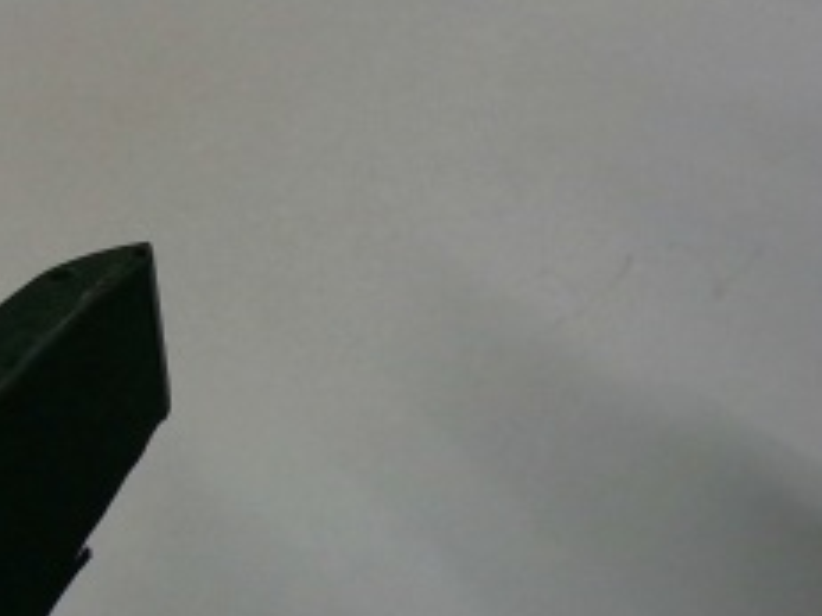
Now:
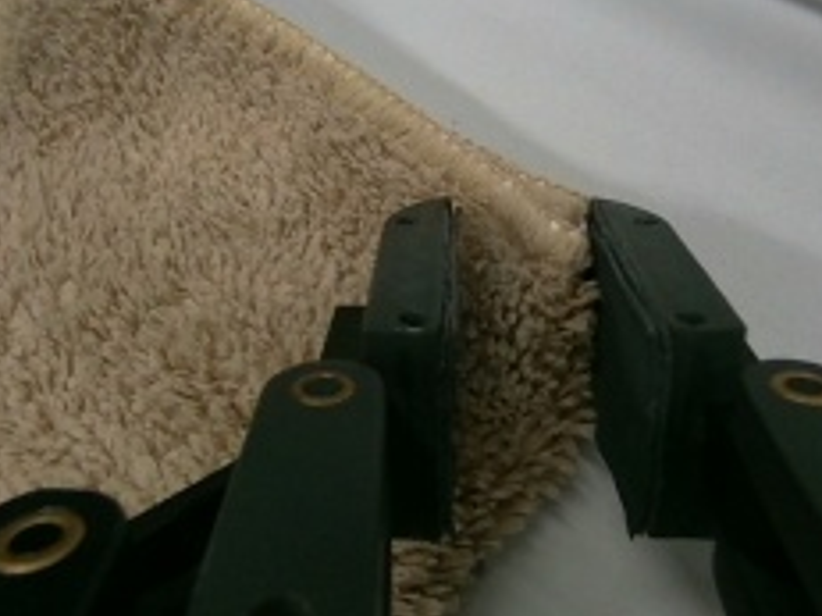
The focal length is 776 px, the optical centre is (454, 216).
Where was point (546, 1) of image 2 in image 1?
out of view
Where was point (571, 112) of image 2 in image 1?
out of view
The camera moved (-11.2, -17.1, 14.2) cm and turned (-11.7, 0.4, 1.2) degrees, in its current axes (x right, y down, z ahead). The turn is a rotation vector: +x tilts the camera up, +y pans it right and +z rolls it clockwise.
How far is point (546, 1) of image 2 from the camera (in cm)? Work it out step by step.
In image 1: out of view, so can't triangulate
Estimated depth ≈ 14.1 cm
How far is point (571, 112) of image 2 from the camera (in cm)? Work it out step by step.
In image 1: out of view, so can't triangulate
Estimated depth ≈ 13.0 cm
